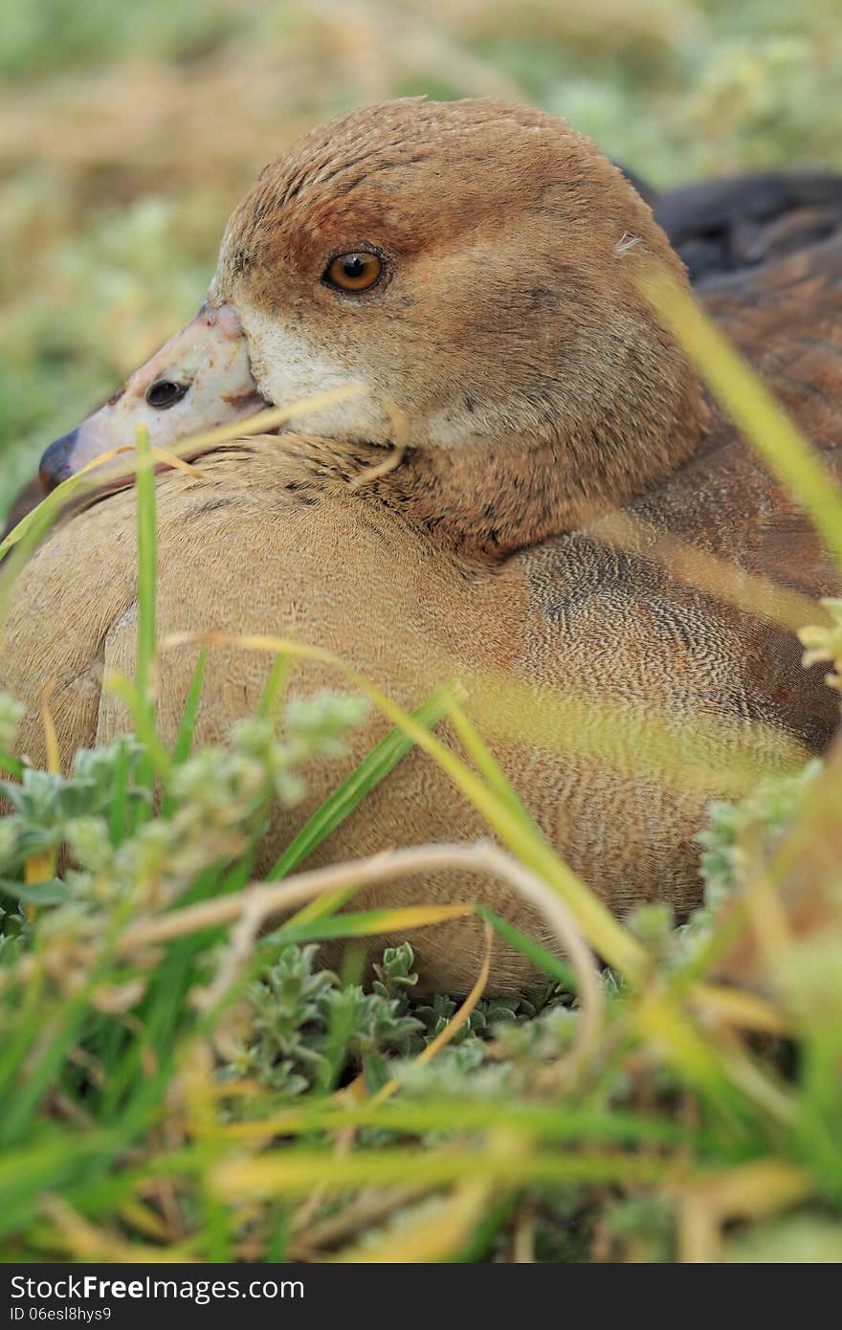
> How far back from the lens is the blade of grass at x=357, y=786?
a: 0.540m b: 0.223m c: 0.347m d: 0.143m
c
